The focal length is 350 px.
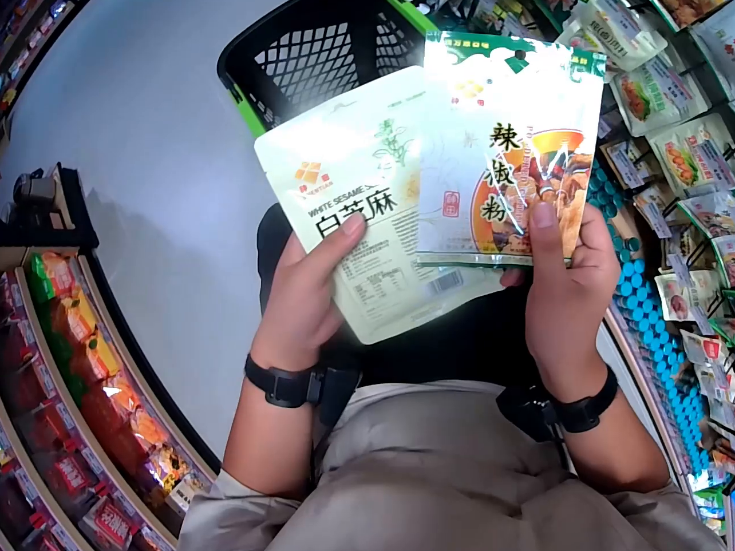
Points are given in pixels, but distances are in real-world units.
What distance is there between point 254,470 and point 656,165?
838mm

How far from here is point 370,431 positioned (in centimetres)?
33.8

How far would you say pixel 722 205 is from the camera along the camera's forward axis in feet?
1.161

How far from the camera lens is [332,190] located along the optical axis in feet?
0.835

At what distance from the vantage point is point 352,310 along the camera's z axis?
288 millimetres

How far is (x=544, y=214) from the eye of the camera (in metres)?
0.212

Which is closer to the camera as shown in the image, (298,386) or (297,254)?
(297,254)

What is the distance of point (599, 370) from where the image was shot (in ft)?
0.749

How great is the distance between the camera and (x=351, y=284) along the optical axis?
279 mm

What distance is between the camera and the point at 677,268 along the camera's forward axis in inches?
20.15

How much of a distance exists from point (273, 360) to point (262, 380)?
0.026m

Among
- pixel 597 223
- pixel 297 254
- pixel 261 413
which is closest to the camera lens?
pixel 597 223

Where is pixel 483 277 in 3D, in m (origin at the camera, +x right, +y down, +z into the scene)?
(0.093, 0.002, 0.275)

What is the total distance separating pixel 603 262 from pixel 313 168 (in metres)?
0.219

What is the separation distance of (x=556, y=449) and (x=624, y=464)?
0.351ft

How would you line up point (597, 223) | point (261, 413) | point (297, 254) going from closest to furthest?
1. point (597, 223)
2. point (297, 254)
3. point (261, 413)

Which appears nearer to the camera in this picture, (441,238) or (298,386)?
(441,238)

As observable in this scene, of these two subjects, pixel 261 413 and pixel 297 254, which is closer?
pixel 297 254

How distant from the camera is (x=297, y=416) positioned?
12.09 inches

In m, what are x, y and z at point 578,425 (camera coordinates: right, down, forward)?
(0.174, 0.128, 0.239)

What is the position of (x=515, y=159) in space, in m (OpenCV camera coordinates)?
(0.093, -0.077, 0.205)

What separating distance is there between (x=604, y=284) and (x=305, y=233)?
0.732 feet

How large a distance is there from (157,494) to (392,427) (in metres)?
1.073
